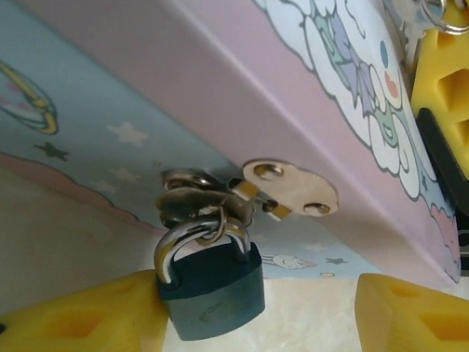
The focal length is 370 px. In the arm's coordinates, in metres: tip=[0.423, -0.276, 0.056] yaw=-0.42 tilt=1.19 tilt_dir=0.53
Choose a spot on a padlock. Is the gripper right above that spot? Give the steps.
Padlock: at (211, 290)
Where the gripper would land: (263, 289)
Error right in the image: about -0.019 m
Error up in the image: about -0.001 m
Image right, in the arm's axes = (cos(yaw), sin(yaw)) = (cos(-0.42), sin(-0.42)) = (0.913, -0.408)
Image up, in the arm's axes = (-sin(yaw), cos(yaw)) = (0.408, 0.913)
Move = error right * image right + error up * image up = -0.019 * (0.913, -0.408) + (-0.001) * (0.408, 0.913) = (-0.018, 0.007) m
New position = tip + move = (0.423, -0.276) + (-0.018, 0.007) = (0.405, -0.269) m
Length of the move = sqrt((-0.018)^2 + 0.007^2) = 0.019 m
Lined up (within 0.02 m)? 0.019 < 0.02, so yes
